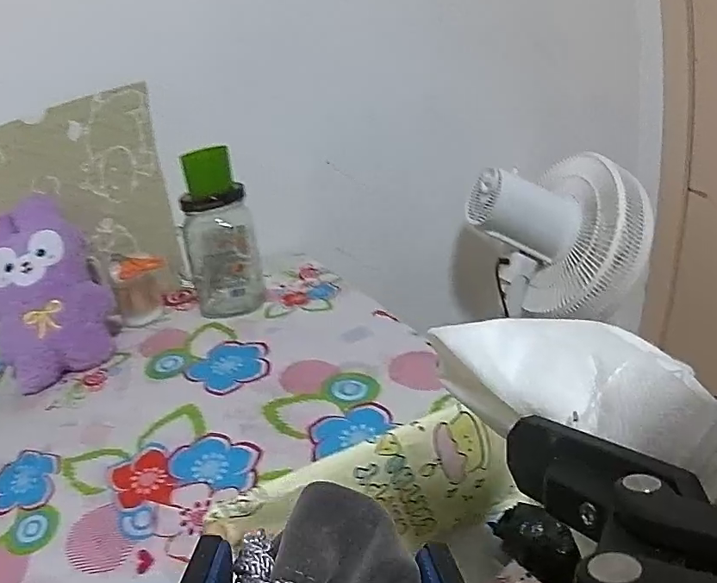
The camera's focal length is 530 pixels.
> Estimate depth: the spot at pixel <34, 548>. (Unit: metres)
0.292 metres
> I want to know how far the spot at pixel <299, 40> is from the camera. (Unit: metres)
0.661 metres
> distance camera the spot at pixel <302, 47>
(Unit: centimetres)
66.7 centimetres
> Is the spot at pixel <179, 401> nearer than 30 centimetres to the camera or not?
no
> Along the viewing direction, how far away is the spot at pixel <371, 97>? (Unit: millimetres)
740 millimetres
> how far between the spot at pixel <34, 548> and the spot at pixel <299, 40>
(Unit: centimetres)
65.4 centimetres
